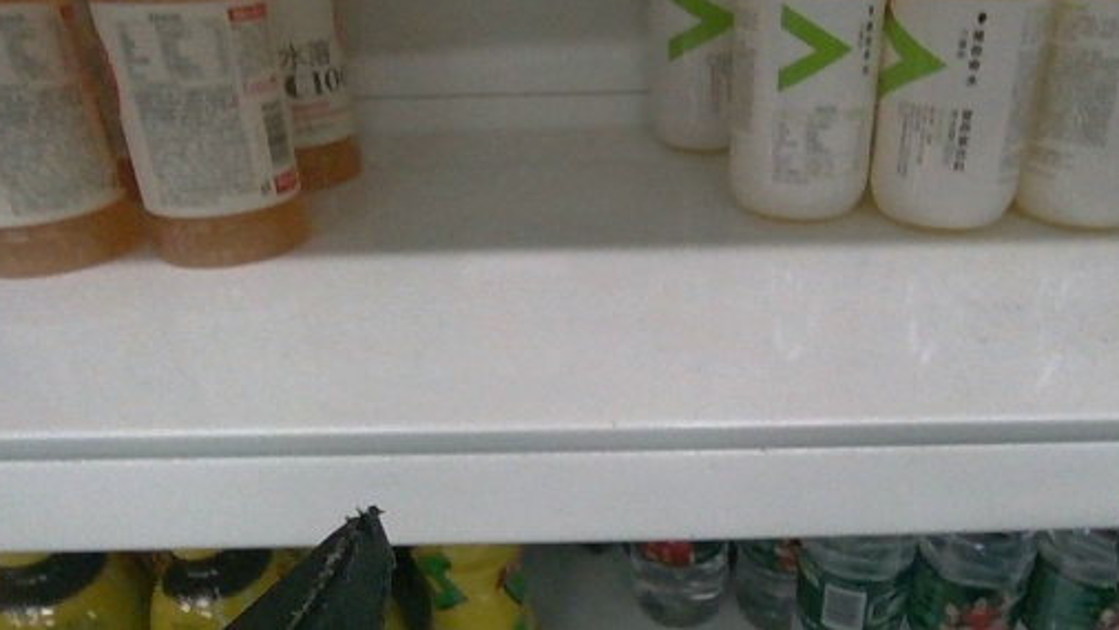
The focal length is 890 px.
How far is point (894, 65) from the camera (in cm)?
37.9
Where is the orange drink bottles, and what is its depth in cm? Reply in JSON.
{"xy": [186, 45], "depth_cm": 33.4}
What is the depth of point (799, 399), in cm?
28.4
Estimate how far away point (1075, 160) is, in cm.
38.7
